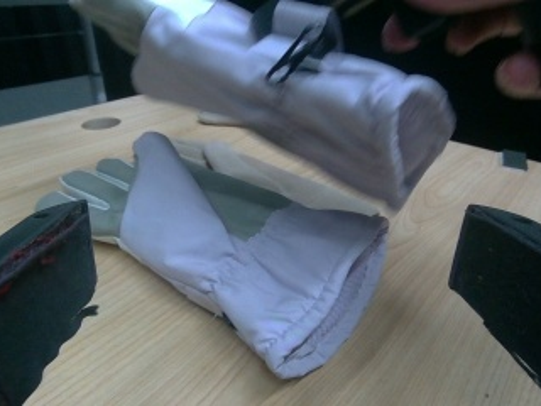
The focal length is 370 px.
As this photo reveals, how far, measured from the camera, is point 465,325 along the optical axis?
0.677 ft

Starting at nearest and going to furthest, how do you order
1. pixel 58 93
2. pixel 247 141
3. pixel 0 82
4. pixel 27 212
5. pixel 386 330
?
pixel 386 330 → pixel 27 212 → pixel 247 141 → pixel 0 82 → pixel 58 93

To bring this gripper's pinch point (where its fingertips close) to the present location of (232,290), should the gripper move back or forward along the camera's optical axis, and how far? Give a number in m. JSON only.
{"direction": "forward", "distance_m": 0.065}

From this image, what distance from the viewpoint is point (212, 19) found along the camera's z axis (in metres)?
0.186

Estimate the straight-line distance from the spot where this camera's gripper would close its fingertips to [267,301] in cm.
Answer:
7.0

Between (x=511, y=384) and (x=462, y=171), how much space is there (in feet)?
0.769

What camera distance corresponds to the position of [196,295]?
19.3 centimetres

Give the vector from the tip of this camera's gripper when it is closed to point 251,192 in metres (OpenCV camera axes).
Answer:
(-0.014, -0.015, 0.146)

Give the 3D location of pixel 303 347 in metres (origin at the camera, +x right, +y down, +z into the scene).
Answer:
(0.015, 0.067, 0.170)

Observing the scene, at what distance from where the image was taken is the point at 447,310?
0.215 metres

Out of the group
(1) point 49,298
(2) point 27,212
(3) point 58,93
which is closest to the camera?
(1) point 49,298

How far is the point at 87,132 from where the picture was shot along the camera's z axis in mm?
436

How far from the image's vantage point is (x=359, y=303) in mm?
206

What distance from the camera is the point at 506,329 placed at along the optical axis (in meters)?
0.079

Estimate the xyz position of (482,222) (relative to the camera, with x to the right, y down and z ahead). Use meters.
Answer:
(0.046, 0.004, 0.084)

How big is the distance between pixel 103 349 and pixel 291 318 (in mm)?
97

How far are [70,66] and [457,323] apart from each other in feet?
5.508

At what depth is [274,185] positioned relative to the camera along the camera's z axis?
33.2cm

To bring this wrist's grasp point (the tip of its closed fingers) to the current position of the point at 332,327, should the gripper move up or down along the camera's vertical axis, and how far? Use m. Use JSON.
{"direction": "down", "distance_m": 0.055}

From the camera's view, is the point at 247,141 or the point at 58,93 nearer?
the point at 247,141

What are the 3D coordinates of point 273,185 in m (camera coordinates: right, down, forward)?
(0.001, -0.015, 0.304)

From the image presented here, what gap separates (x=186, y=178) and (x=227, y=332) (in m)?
0.099

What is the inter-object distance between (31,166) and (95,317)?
0.234 meters

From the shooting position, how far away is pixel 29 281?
0.060 metres

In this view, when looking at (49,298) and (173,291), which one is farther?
(173,291)

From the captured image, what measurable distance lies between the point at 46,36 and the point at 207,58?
61.46 inches

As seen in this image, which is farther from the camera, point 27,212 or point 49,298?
point 27,212
